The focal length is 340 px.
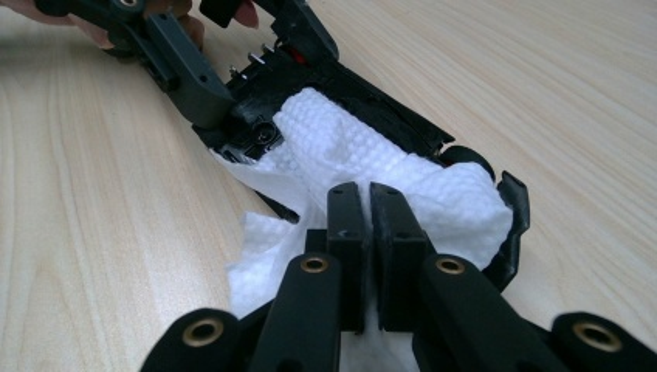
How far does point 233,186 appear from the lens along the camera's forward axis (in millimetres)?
161

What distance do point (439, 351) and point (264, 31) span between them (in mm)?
245

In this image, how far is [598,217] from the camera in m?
0.148

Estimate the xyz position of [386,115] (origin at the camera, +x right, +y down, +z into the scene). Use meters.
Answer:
(0.021, -0.026, 0.121)

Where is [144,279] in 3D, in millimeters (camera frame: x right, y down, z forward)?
(-73, 37, 133)

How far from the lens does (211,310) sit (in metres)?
0.059

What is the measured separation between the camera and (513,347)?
0.048m

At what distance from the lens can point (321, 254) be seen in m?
0.072

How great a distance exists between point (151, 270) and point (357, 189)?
9.6cm

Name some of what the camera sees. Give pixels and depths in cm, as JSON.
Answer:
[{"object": "white wipe", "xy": [349, 163], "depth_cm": 10.5}]

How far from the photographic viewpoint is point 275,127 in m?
0.131

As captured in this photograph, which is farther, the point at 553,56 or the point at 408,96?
the point at 553,56

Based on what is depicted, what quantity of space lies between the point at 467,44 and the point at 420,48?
3.4 centimetres

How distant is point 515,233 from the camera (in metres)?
0.097

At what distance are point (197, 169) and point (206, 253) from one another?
0.048m

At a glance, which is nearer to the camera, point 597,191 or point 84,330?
point 84,330

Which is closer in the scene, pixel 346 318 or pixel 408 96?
pixel 346 318

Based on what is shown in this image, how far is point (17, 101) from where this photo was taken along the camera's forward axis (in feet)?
0.660
